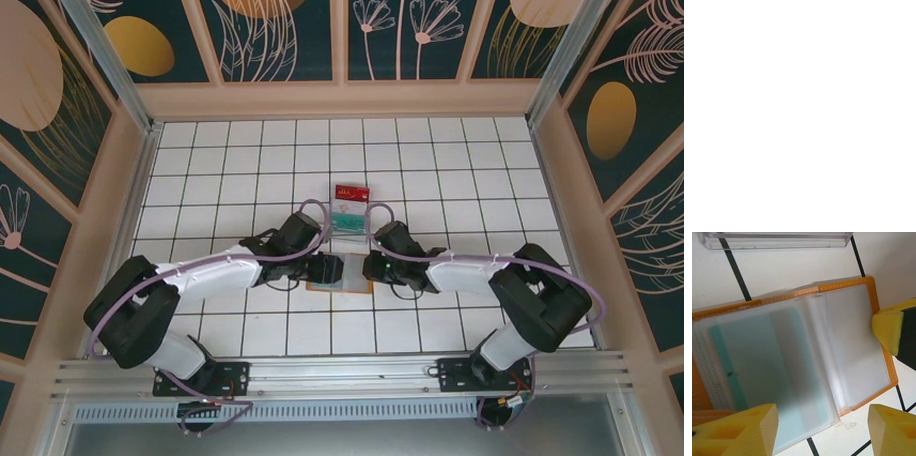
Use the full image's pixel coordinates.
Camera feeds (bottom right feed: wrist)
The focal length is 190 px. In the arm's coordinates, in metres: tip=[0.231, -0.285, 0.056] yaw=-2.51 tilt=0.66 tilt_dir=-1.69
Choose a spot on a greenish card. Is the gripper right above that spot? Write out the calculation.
Greenish card: at (742, 372)
Where the gripper would land: (798, 395)
Offset right in the image ≈ -0.035 m
Offset up in the image ≈ 0.018 m
Image right, in the arm's axes = (cos(yaw), sin(yaw)) = (cos(-2.51), sin(-2.51)) = (-0.807, -0.590)
Image up, in the arm's axes = (-sin(yaw), cos(yaw)) = (0.590, -0.807)
Move = offset right * image right + offset up * image up = -0.035 * (-0.807, -0.590) + 0.018 * (0.590, -0.807) = (0.039, 0.006) m
New position = tip + move = (0.231, -0.285) + (0.039, 0.006) = (0.270, -0.279) m
Distance to move = sqrt(0.039^2 + 0.006^2) = 0.039 m
Lined up (within 0.02 m)? 0.039 >= 0.02, so no
